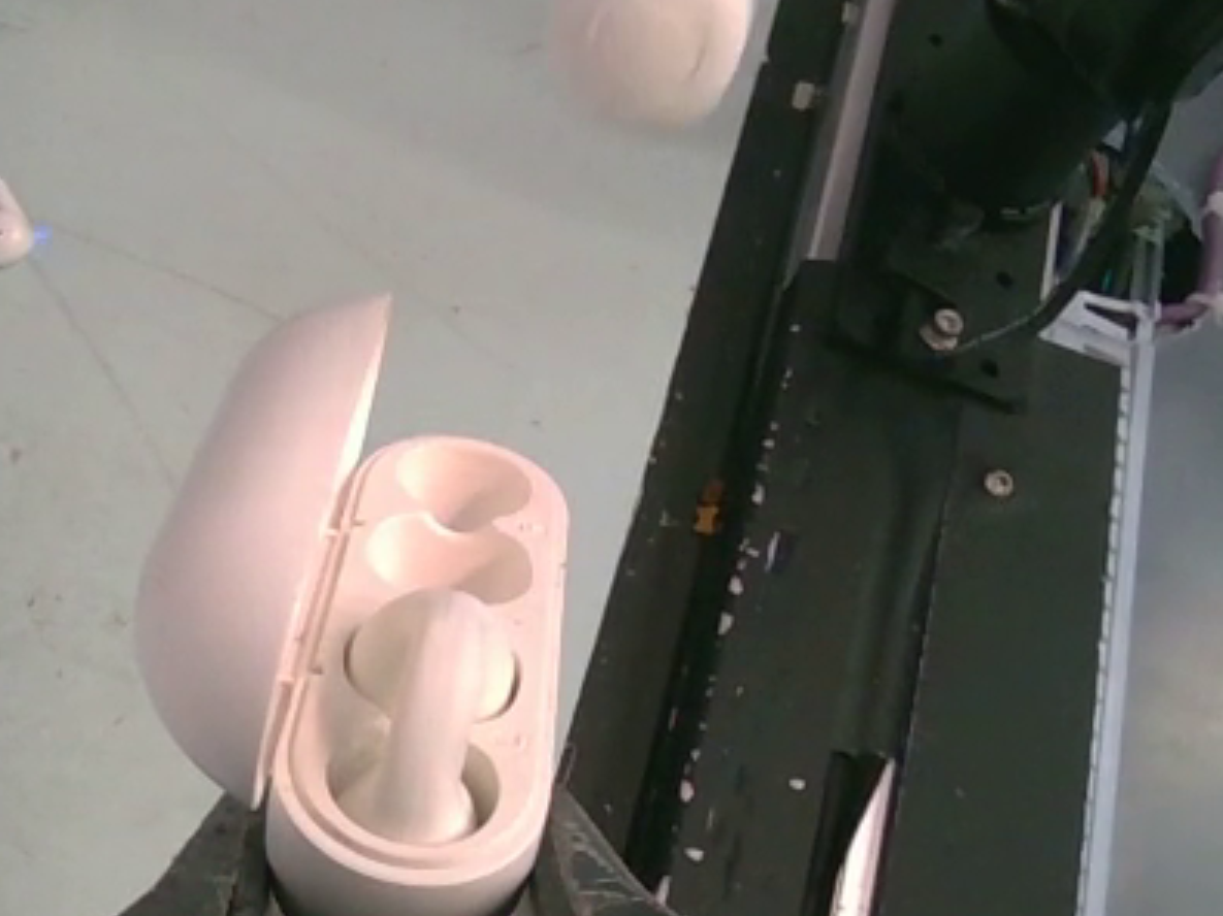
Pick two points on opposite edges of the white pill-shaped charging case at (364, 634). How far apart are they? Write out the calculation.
Actual span ~ 4.0 cm
Edges: (138, 622), (558, 646)
Span in the image = sqrt((558 - 138)**2 + (646 - 622)**2) = 421 px
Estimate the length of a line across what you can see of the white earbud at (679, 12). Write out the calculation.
Actual span ~ 1.5 cm
Edges: (558, 12), (750, 12)
Span in the image = 750 - 558 = 192 px
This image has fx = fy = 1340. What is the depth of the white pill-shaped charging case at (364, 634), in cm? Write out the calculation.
Depth = focal length * actual span / span in the image = 1340 * 4.0 / 421 = 12.7 cm
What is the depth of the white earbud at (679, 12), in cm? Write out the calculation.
Depth = focal length * actual span / span in the image = 1340 * 1.5 / 192 = 10.5 cm
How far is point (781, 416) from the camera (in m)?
0.42
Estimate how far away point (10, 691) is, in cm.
33.5
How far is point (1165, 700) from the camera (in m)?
0.41
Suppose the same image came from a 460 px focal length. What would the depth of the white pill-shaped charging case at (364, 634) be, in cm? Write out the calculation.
Depth = focal length * actual span / span in the image = 460 * 4.0 / 421 = 4.4 cm
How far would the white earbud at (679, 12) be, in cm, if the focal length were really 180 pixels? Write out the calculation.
Depth = focal length * actual span / span in the image = 180 * 1.5 / 192 = 1.4 cm
